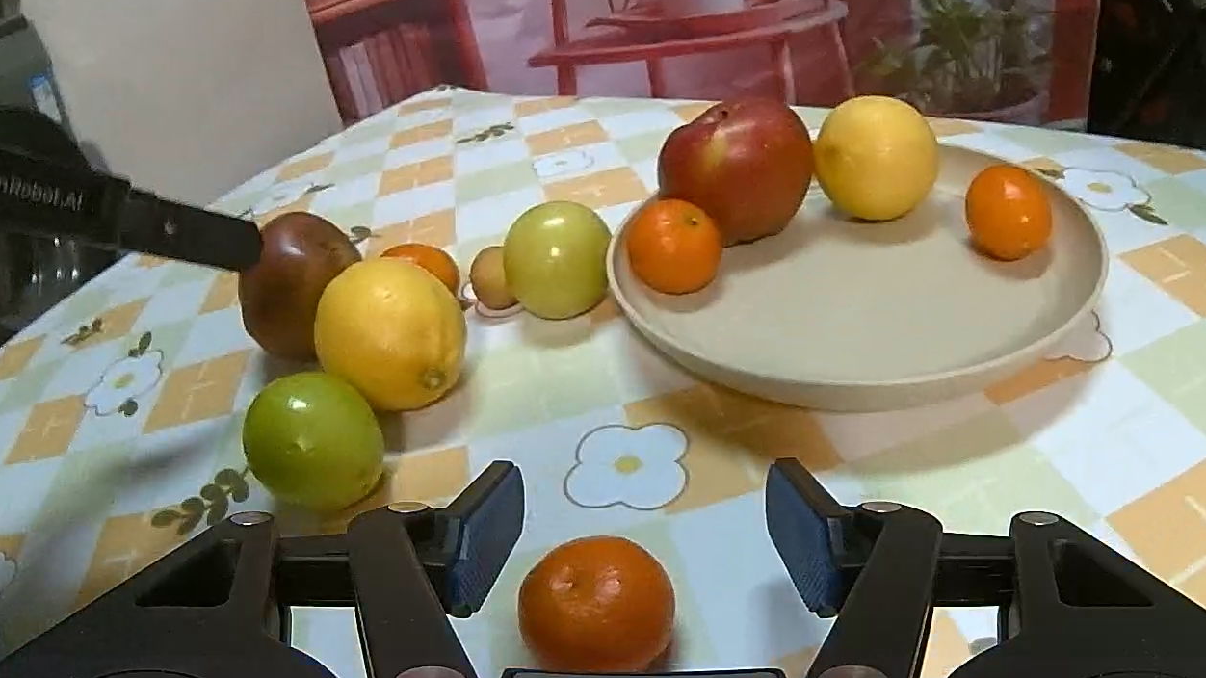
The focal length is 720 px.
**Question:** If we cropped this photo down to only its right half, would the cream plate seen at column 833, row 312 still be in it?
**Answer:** yes

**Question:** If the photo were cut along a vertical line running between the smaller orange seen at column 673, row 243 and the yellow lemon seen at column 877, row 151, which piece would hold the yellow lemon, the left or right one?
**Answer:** right

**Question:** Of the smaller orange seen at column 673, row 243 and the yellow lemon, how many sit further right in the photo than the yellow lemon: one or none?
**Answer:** none

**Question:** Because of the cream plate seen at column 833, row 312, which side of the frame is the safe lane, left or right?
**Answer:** left

